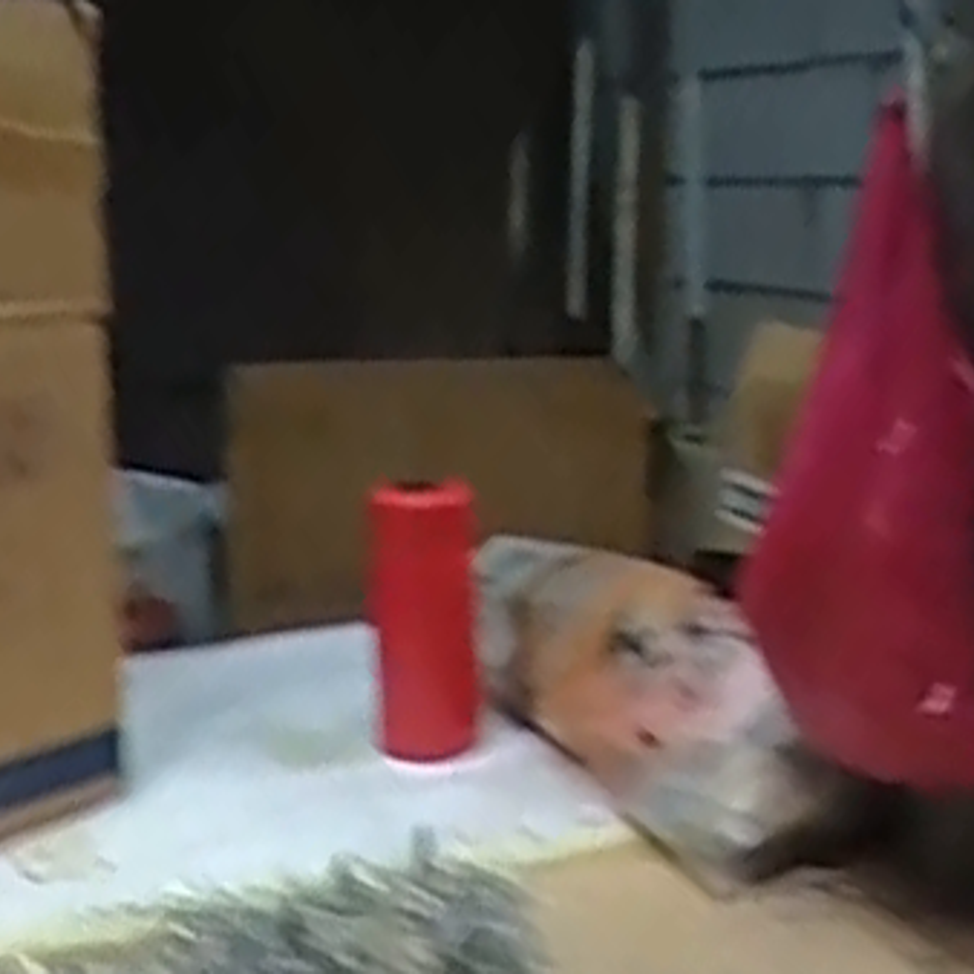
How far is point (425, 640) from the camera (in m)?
1.080
